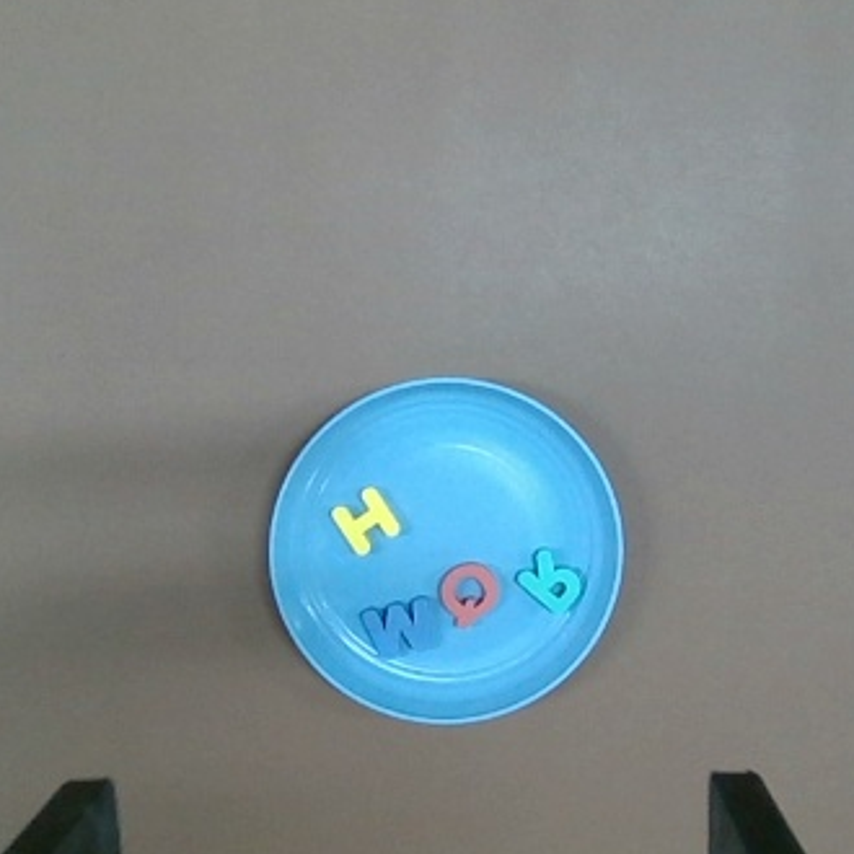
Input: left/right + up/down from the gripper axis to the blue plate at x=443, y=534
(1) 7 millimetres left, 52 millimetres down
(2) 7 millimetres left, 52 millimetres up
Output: 1
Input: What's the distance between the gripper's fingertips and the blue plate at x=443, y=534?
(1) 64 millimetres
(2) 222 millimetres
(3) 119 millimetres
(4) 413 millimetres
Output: 4
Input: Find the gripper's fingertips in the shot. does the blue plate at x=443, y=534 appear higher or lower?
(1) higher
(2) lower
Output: 1
